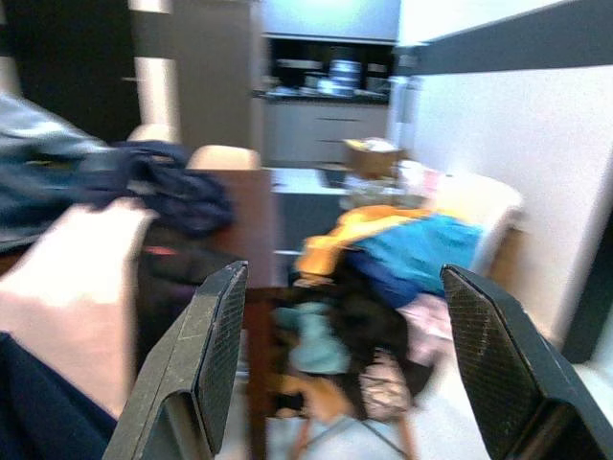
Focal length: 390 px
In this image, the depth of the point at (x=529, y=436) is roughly 6.8 cm.
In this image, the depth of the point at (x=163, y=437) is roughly 6.5 cm.
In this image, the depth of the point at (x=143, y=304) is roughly 43.7 cm.
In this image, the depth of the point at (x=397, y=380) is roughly 69.1 cm.
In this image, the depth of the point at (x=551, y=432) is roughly 6.5 cm.
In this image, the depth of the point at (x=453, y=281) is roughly 10.1 cm.
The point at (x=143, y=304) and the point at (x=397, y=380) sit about 46.9 cm from each other.
